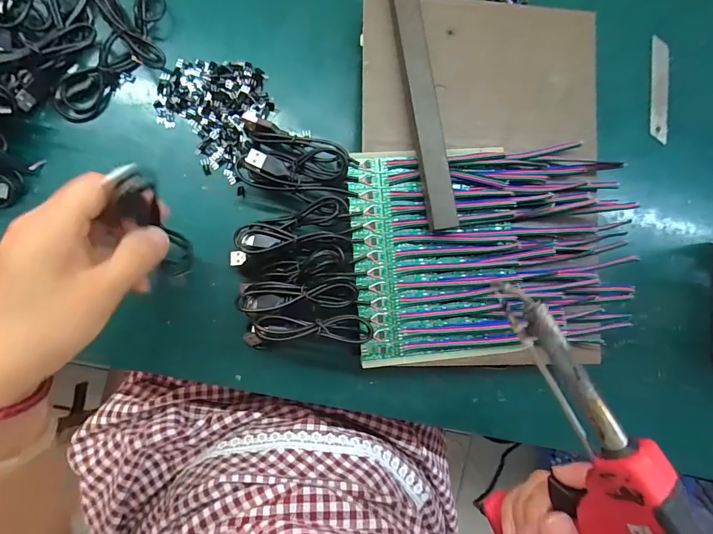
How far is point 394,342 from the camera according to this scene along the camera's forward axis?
11.97 inches

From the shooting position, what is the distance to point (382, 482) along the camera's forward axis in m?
0.354

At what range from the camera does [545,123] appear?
1.065 feet

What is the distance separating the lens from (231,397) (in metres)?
0.399

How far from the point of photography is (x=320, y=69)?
1.106 ft

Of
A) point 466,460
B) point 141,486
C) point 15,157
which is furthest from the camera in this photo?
point 466,460

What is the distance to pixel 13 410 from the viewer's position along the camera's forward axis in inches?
7.91

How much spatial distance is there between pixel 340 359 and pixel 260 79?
0.243 m

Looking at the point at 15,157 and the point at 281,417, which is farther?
the point at 281,417

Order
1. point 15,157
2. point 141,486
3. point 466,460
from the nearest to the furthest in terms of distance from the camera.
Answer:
point 15,157 < point 141,486 < point 466,460

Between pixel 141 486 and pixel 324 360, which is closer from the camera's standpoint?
pixel 324 360

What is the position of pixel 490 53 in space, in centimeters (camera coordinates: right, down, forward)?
(11.0, -17.5, 32.2)

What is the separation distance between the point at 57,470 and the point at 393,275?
26.7 centimetres

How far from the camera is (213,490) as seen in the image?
328 millimetres

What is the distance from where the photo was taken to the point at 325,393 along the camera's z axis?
0.328 m

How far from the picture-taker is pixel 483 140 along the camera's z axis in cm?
31.9

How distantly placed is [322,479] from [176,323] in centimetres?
17.8

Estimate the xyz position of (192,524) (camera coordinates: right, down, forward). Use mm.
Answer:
(-132, 207, 316)

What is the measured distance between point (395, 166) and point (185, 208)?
0.171 metres

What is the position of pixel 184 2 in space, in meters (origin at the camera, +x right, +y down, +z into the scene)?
(-0.144, -0.222, 0.330)

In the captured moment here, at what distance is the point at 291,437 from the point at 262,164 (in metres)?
0.244

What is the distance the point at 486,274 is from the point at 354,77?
0.659ft

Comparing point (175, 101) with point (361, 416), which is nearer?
point (175, 101)
